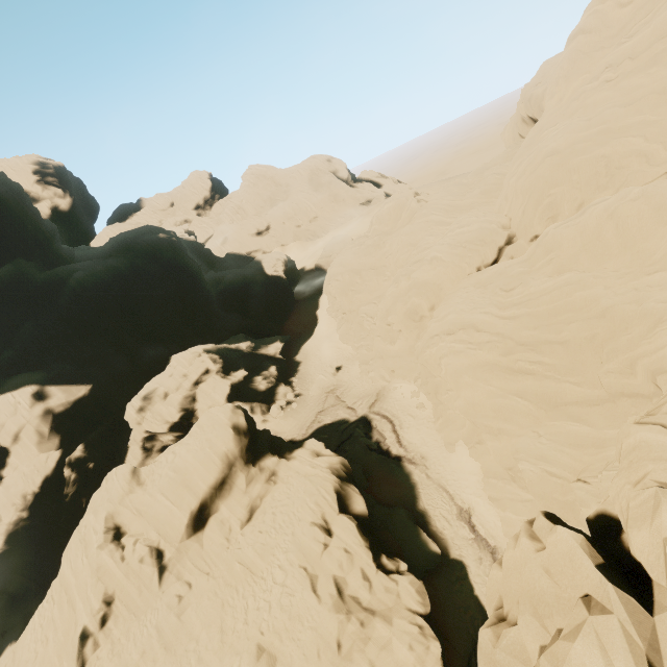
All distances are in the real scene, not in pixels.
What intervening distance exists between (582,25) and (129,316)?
6058cm

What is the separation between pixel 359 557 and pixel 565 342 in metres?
16.8

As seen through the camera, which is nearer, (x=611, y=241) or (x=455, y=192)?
(x=611, y=241)

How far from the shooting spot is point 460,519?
73.9 ft

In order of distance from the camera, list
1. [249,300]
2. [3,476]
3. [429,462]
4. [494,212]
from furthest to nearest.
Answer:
[249,300], [3,476], [494,212], [429,462]

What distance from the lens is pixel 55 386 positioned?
128 feet

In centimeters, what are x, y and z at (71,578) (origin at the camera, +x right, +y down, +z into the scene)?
(-1558, 1459, 1983)

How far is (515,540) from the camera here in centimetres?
711

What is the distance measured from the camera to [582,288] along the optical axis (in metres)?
19.0

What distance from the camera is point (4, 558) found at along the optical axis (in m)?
32.8

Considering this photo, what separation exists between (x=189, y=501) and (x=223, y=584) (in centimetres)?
517

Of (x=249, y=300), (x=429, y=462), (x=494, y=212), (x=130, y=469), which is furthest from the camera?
(x=249, y=300)

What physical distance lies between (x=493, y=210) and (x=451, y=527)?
28.3 metres

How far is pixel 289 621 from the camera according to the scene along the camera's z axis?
16031 mm

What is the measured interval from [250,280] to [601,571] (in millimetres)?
64956

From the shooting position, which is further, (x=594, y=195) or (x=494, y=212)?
(x=494, y=212)

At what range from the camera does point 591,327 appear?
18.1m

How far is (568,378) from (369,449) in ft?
59.3

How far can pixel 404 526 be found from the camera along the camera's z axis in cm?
2266

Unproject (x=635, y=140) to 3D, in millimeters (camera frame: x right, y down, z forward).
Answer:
(19550, -12527, 21609)

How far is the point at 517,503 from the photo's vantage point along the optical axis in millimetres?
20297

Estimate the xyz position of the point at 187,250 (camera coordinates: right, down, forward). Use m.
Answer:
(-25.96, -14.69, 59.12)

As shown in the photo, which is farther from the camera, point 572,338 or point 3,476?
point 3,476
